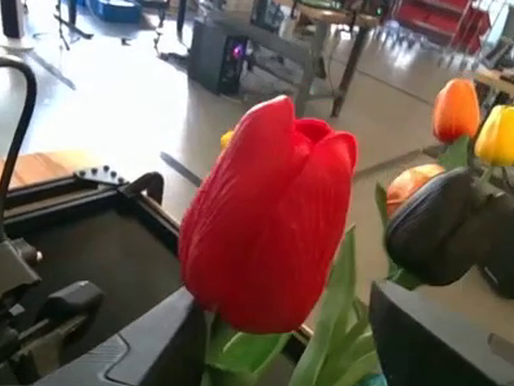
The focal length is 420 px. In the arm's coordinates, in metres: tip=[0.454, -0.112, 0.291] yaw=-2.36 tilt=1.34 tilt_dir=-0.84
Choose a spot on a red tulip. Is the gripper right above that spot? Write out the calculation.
Red tulip: at (269, 213)
Spot straight below the gripper: (300, 301)
Error right in the picture ≈ -0.014 m
Error up in the picture ≈ -0.003 m
Picture right, in the arm's axes = (cos(yaw), sin(yaw)) = (cos(-2.36), sin(-2.36)) = (-0.710, -0.704)
Picture up, in the arm's axes = (-sin(yaw), cos(yaw)) = (0.704, -0.710)
Move = error right * picture right + error up * picture up = -0.014 * (-0.710, -0.704) + (-0.003) * (0.704, -0.710) = (0.008, 0.012) m
New position = tip + move = (0.454, -0.112) + (0.008, 0.012) = (0.462, -0.100) m
Distance to move = sqrt(0.008^2 + 0.012^2) = 0.014 m
Lined up (within 0.02 m)? 0.014 < 0.02, so yes
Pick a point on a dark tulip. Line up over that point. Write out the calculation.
Dark tulip: at (438, 228)
Spot straight below the gripper: (300, 301)
Error right in the picture ≈ 0.052 m
Error up in the picture ≈ 0.043 m
Picture right, in the arm's axes = (cos(yaw), sin(yaw)) = (cos(-2.36), sin(-2.36)) = (-0.710, -0.704)
Picture up, in the arm's axes = (-sin(yaw), cos(yaw)) = (0.704, -0.710)
Move = error right * picture right + error up * picture up = 0.052 * (-0.710, -0.704) + 0.043 * (0.704, -0.710) = (-0.007, -0.067) m
New position = tip + move = (0.454, -0.112) + (-0.007, -0.067) = (0.447, -0.179) m
Distance to move = sqrt((-0.007)^2 + (-0.067)^2) = 0.067 m
Lined up before moving (within 0.02 m)? 0.067 >= 0.02, so no
